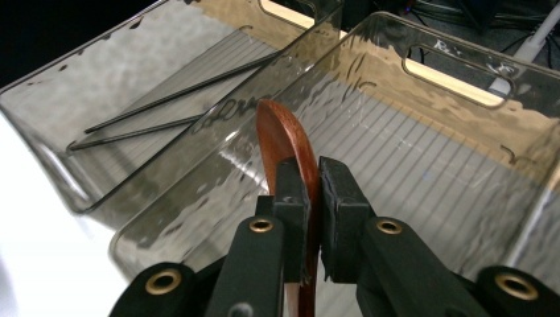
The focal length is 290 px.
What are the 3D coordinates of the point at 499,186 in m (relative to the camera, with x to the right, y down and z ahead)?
(0.172, 0.022, 0.222)

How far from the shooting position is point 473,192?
223 millimetres

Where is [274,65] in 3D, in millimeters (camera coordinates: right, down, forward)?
(-4, -70, 217)

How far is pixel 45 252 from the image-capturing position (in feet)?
0.772

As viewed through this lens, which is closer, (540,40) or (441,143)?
(441,143)

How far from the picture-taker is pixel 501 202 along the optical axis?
215mm

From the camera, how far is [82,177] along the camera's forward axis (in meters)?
0.268

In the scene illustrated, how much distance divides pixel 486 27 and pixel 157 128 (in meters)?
1.595

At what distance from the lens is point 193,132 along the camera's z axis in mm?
190

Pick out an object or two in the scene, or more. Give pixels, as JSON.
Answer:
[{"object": "wooden spoon", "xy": [284, 135]}]

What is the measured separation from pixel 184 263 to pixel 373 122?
0.667 feet

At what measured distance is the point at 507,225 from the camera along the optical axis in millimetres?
204

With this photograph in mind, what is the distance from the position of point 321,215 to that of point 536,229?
20.5 centimetres

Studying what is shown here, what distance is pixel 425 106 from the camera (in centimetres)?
26.0

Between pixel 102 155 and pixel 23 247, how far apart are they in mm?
98

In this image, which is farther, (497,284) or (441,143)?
(441,143)

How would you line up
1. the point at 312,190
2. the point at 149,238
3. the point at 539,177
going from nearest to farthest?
the point at 312,190
the point at 149,238
the point at 539,177

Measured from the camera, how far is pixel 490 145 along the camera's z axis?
0.239 meters
